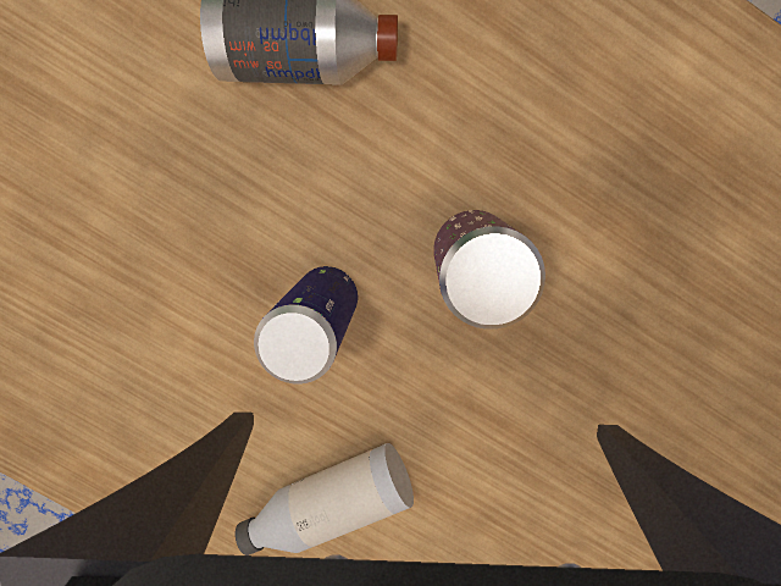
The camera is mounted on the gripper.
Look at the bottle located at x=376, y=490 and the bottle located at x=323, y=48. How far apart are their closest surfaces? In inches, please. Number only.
11.8
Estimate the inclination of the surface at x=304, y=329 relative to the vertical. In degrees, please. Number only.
90
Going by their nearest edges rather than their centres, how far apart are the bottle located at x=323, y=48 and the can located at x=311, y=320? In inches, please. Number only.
5.6
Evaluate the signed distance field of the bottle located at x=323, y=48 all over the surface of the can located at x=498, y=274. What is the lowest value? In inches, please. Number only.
4.8
